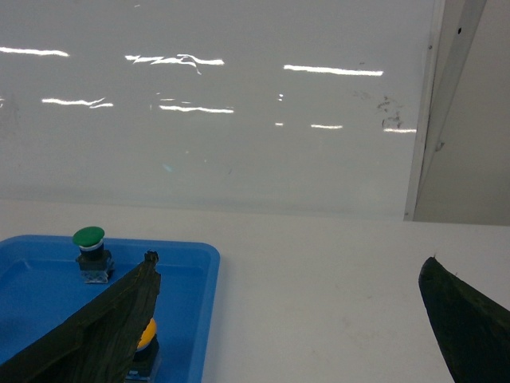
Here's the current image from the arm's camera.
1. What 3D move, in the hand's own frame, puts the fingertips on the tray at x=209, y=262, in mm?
86 to the left; 238 down; 275 forward
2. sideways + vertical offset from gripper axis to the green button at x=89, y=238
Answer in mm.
226 to the left; 173 down
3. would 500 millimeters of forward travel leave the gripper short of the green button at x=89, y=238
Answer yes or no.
No.
